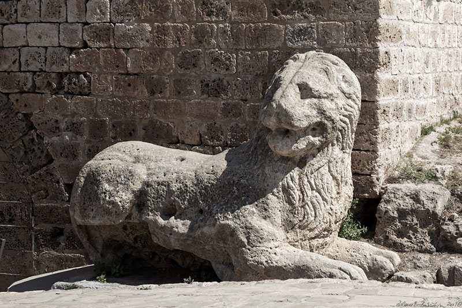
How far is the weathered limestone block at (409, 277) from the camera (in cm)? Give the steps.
Endpoints: (389, 281), (435, 279)
True size: about 34.7 cm
Apparent size = sqrt((435 - 389)^2 + (281 - 279)^2) = 46 px
Focal length: about 1320 px
Distance = focal length * true size / apparent size = 1320 * 34.7 / 46 = 995.7 cm
